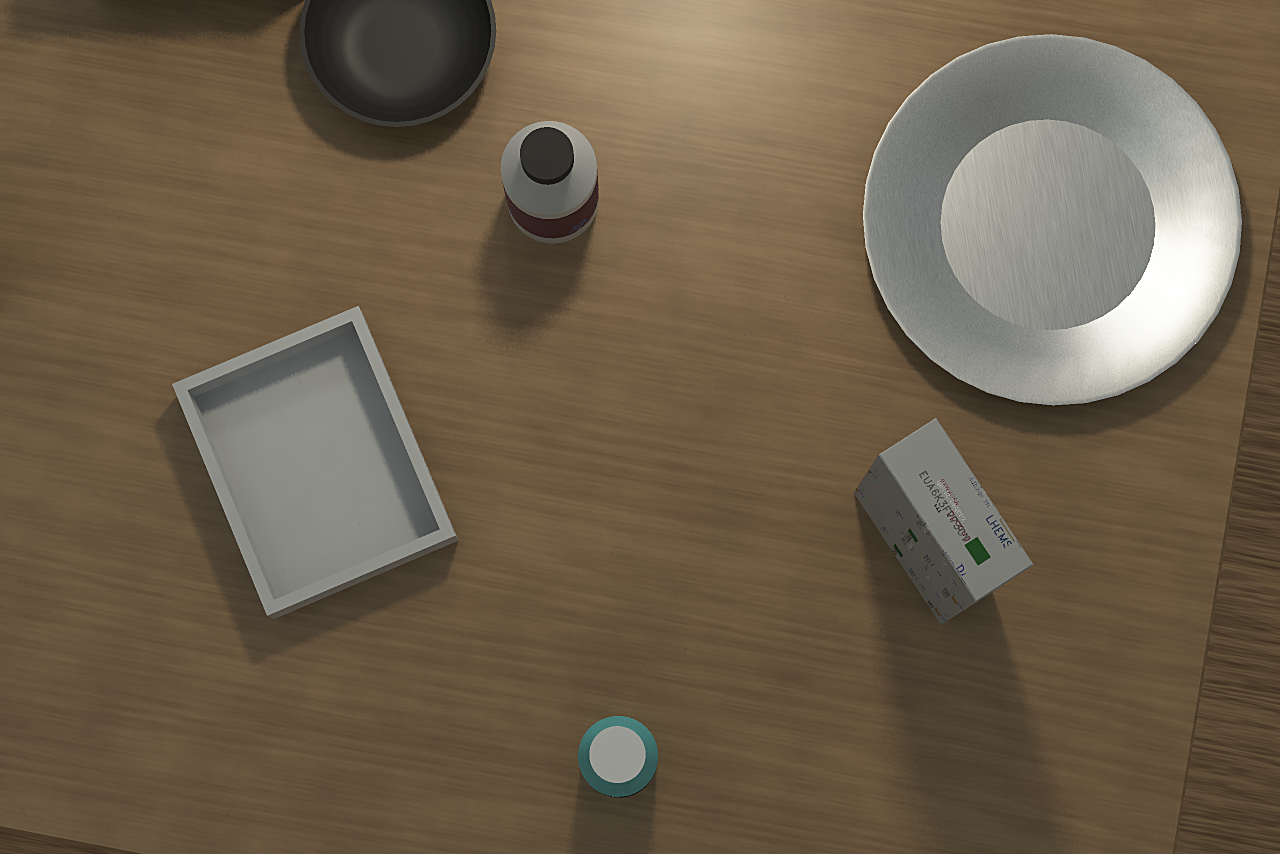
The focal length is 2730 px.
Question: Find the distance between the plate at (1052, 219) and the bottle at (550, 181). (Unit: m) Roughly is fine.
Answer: Roughly 0.3 metres.

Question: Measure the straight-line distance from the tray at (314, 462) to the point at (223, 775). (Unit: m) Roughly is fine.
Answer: It comes to 0.2 metres.

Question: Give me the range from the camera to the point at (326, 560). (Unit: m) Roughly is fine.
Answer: Maybe 1.6 metres.

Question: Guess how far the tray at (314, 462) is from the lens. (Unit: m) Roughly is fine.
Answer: The camera is 1.6 metres from the tray at (314, 462).

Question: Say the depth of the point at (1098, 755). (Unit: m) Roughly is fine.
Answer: 1.6 metres or so.

